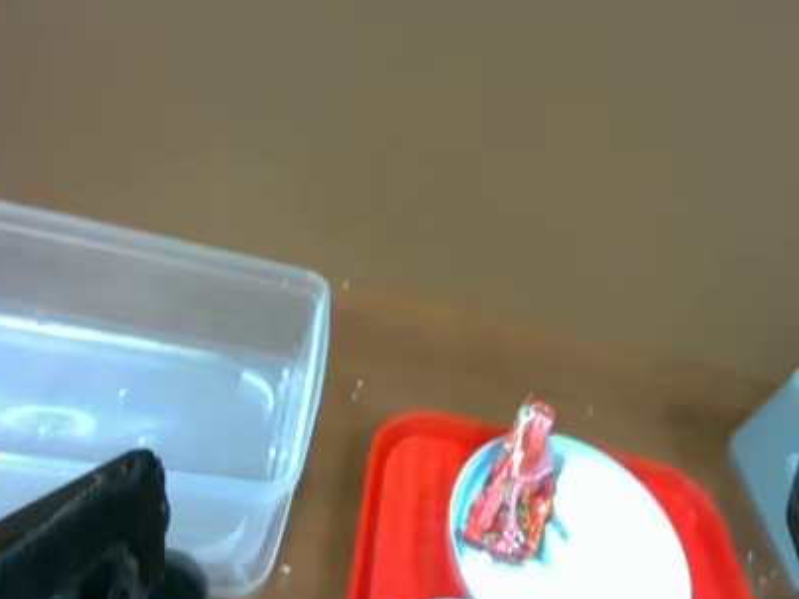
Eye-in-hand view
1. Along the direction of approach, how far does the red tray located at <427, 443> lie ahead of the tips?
Estimated 32.1 centimetres.
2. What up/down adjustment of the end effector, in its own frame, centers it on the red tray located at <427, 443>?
Shift 28.5 centimetres down.
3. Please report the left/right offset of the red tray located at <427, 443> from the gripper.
Approximately 4.5 centimetres left.
